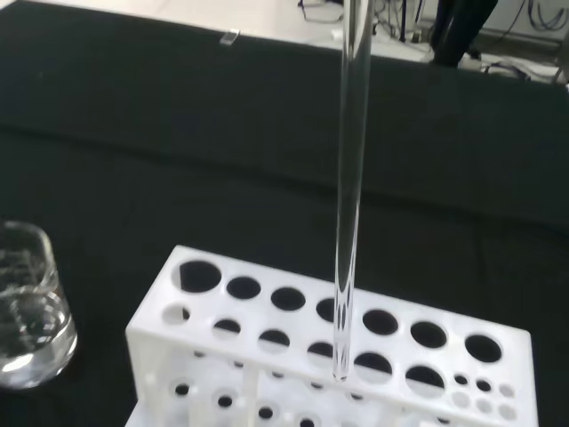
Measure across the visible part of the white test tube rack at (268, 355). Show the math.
Physical span ≈ 23.5 cm
Edge pixels: (126, 336), (530, 336)
Apparent span = 530 - 126 = 404 px
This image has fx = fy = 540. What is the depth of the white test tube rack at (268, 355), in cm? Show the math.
Depth = focal length * physical span / apparent span = 540 * 23.5 / 404 = 31.4 cm
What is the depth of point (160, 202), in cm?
51.9
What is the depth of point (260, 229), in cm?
50.1
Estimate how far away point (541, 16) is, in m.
2.512
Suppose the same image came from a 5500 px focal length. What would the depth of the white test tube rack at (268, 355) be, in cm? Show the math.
Depth = focal length * physical span / apparent span = 5500 * 23.5 / 404 = 319.9 cm
